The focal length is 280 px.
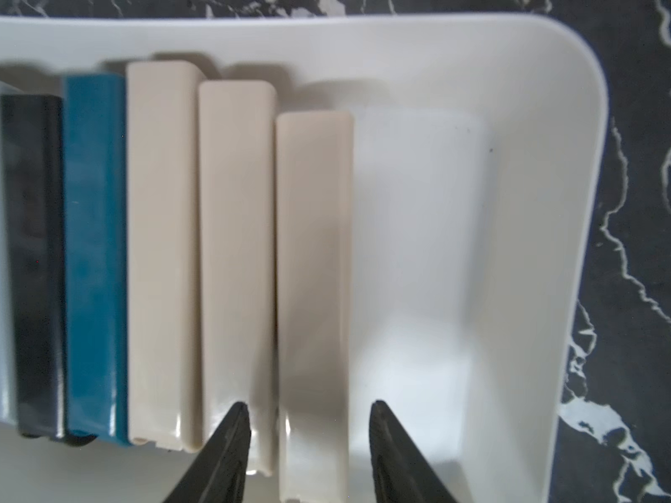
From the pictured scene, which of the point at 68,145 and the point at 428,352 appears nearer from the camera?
the point at 68,145

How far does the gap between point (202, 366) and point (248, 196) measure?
0.060 m

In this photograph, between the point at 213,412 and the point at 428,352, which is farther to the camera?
the point at 428,352

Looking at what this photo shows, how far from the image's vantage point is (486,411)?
4.82 inches

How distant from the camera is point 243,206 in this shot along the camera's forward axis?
9.4 centimetres

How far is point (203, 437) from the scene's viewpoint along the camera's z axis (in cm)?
10.1

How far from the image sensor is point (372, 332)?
0.131 meters

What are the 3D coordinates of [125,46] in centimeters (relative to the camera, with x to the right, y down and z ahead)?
(-7.6, -6.9, 9.6)

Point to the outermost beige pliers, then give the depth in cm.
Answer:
(314, 261), 9.5 cm

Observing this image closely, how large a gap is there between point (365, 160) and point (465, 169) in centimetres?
4.3

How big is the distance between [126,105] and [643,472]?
249 millimetres

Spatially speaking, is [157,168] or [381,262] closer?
[157,168]

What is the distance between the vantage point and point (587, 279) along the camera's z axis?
12.8 cm

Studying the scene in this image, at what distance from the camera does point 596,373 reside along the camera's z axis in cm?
13.0

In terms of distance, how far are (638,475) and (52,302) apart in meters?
0.250

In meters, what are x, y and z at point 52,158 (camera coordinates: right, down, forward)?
(-0.107, -0.033, 0.097)

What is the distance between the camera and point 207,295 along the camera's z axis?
0.315ft

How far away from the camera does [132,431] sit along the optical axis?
0.101 meters
